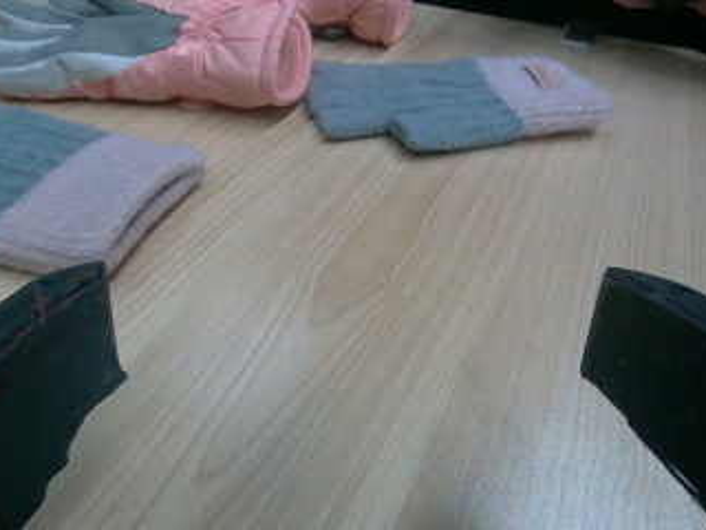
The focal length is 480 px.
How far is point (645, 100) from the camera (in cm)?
29.0
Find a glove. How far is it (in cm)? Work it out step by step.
Pixel: (462, 104)
Endpoints: (310, 108), (610, 101)
Size in pixels = √((610 − 310)² + (108 − 101)²) = 300 px
Physical size ≈ 15.7 cm
Depth = focal length × physical size ÷ size in pixels = 480 × 15.7 ÷ 300 = 25.1 cm
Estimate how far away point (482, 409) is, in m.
0.136
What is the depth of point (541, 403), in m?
0.138
